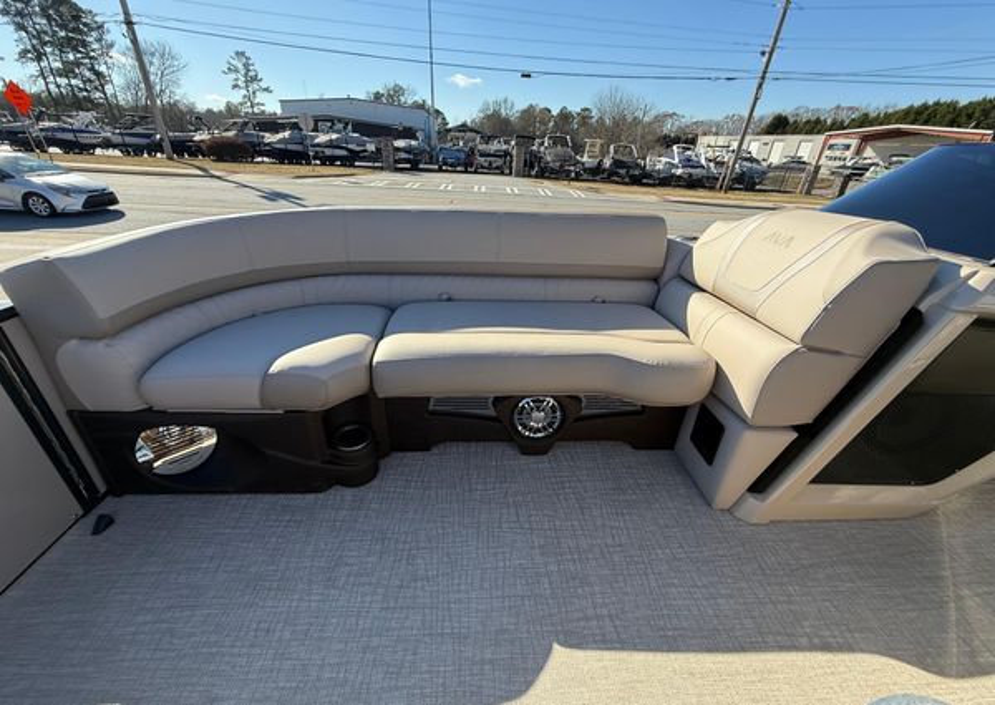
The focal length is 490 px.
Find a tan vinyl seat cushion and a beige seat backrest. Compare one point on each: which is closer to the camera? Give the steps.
Tan vinyl seat cushion: pixel (539, 352), depth ≈ 123.2 cm
Beige seat backrest: pixel (793, 306), depth ≈ 111.1 cm
Depths: 111.1 < 123.2
Closer to the camera: beige seat backrest
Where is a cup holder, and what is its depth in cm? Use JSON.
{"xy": [352, 455], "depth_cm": 125.7}
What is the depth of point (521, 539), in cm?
117.8
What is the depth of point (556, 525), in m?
1.220
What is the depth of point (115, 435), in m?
1.173
